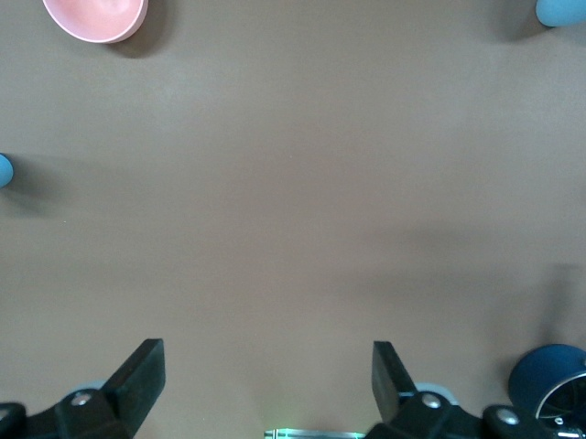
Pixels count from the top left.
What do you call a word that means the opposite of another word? An antonym
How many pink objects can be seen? One
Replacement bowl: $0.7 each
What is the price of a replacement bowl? $0.7
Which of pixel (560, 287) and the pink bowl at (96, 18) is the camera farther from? Pixel (560, 287)
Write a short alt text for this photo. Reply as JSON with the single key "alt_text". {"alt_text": "View from a gripper with black fingers over a plain grey-beige surface, with a few colourful objects around the edges"}
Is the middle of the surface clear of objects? Yes, it's clear.
